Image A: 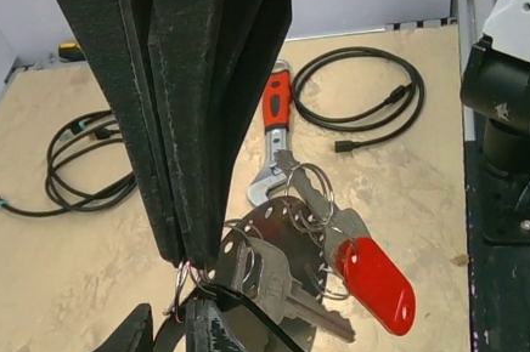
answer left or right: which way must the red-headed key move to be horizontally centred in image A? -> left
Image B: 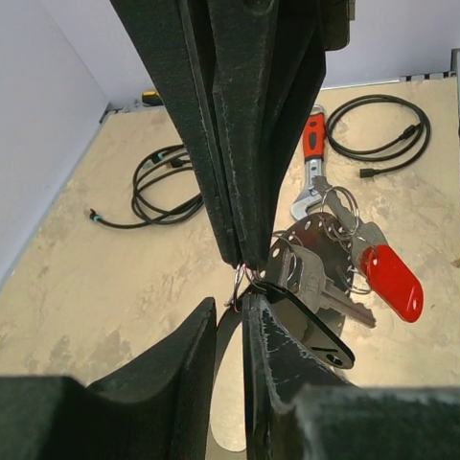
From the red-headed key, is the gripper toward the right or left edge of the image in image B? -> left
